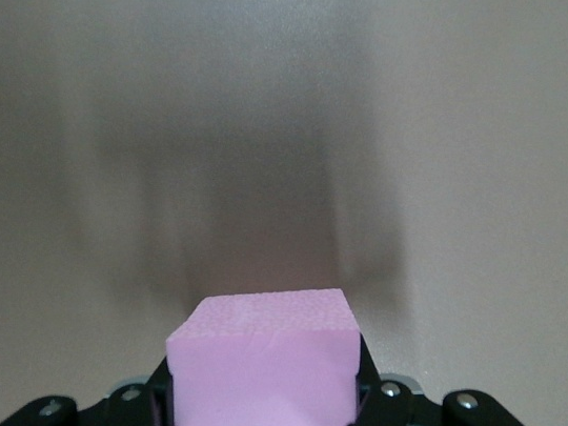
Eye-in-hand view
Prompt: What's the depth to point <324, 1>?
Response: 18.3 cm

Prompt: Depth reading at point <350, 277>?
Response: 18.1 cm

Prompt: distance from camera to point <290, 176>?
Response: 18.2 cm

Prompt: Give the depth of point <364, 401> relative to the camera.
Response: 11.1 cm

